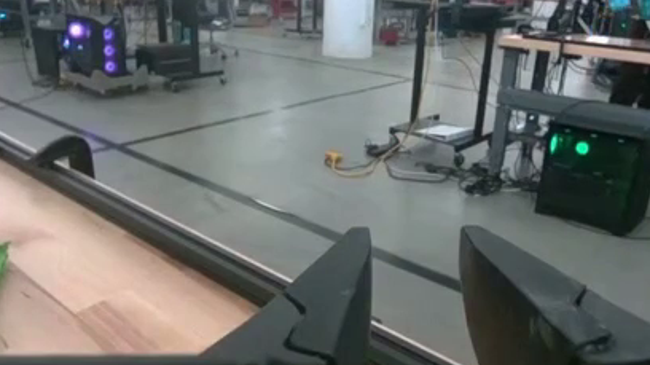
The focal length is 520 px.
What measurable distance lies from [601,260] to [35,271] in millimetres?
2197

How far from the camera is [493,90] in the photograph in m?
3.440

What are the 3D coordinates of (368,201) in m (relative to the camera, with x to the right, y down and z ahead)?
(0.225, 0.095, 2.613)

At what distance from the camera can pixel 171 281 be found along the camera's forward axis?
0.446 metres

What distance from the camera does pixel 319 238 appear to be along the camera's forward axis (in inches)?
88.29

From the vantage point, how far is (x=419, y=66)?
3.552 m

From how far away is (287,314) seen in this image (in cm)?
7.0

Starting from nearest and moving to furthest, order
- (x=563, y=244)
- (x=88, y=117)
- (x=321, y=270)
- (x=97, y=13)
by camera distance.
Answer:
(x=321, y=270), (x=563, y=244), (x=88, y=117), (x=97, y=13)

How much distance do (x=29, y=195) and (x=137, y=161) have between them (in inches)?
98.92

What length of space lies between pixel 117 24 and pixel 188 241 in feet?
13.476

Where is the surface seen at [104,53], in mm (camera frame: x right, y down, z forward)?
(-1714, -1011, 4104)

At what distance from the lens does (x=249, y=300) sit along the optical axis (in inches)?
16.61

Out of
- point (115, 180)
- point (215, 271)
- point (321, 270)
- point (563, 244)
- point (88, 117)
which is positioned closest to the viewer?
point (321, 270)

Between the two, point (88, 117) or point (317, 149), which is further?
point (88, 117)

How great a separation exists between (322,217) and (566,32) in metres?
1.668

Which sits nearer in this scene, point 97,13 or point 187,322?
point 187,322

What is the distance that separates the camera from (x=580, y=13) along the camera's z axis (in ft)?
9.057

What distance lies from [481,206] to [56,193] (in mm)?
2301

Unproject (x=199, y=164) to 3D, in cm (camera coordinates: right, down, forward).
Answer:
(-70.1, -10.2, 297.9)

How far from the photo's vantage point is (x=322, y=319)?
68mm

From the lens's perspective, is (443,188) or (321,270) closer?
(321,270)

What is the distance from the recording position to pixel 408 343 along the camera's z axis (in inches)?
14.33

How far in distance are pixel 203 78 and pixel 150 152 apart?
2.002m
